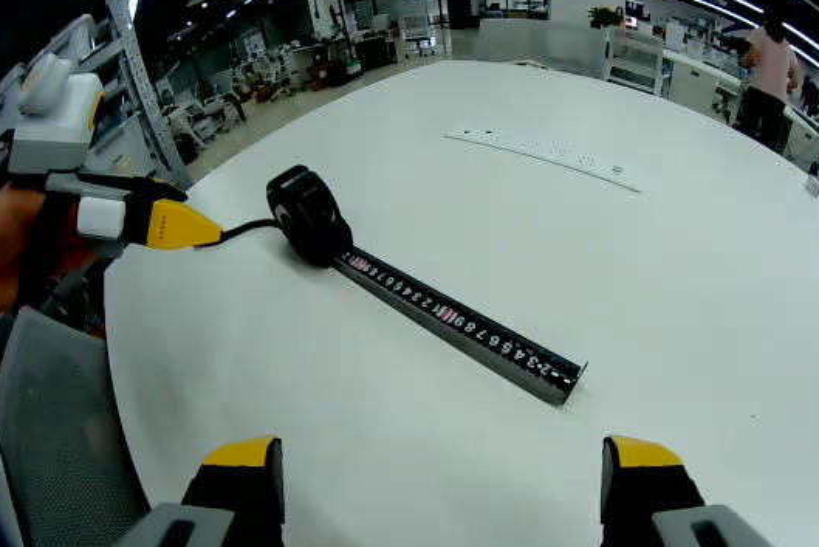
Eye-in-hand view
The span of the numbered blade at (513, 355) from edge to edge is 1.1 in.
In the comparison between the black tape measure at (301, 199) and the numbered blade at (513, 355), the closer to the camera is the numbered blade.
